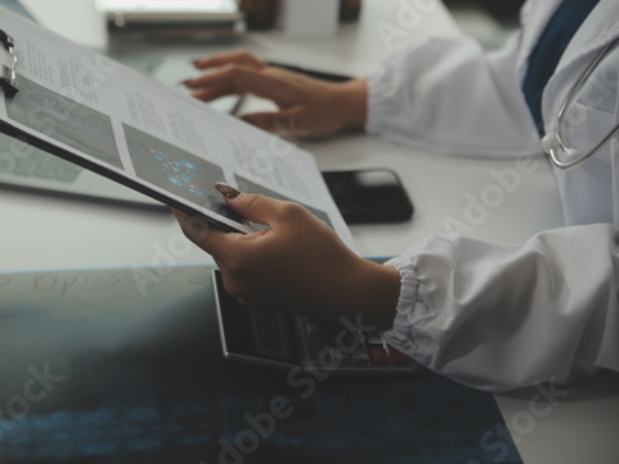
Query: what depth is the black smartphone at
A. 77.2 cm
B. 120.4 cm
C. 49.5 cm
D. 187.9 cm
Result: B
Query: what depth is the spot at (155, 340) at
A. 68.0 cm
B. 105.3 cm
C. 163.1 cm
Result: B
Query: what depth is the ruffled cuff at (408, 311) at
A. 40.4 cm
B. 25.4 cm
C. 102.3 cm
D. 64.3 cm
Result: C
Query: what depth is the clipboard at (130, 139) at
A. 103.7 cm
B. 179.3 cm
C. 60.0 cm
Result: A
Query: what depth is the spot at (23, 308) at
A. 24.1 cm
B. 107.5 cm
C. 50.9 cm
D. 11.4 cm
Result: B
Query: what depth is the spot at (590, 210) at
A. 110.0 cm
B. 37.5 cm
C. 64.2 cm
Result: A
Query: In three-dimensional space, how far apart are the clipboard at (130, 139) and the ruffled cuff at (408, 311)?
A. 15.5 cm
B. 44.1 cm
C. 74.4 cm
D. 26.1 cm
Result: D
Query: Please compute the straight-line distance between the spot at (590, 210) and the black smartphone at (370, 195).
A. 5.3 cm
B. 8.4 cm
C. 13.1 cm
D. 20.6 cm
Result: D
